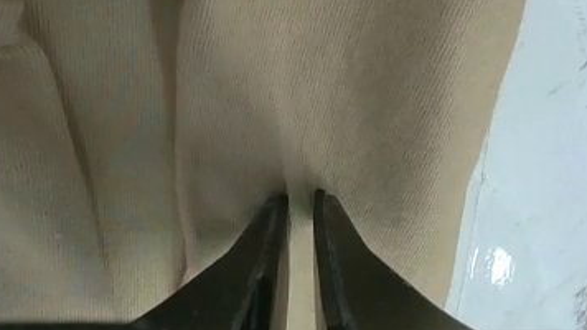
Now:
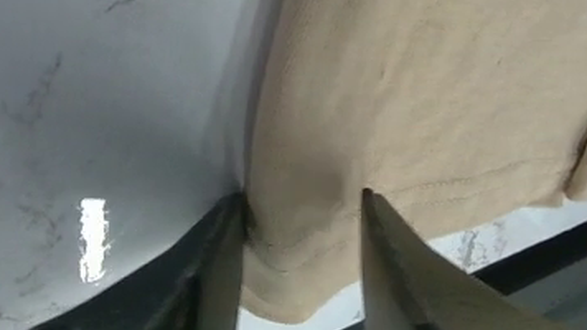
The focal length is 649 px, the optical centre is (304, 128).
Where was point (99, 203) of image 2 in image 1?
out of view
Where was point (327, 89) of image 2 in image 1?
out of view
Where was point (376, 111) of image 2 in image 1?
out of view
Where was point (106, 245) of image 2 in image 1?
out of view
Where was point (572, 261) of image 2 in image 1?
out of view
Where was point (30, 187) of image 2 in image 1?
out of view
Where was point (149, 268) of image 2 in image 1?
on the gripper
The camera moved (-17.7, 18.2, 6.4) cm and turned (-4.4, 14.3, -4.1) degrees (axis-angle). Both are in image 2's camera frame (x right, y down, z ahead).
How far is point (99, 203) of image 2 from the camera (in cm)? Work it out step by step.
Match in image 1: out of view, so can't triangulate
Depth by eye ≈ 12.7 cm
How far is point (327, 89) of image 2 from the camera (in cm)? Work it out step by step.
Match in image 1: out of view, so can't triangulate
Depth by eye ≈ 13.0 cm
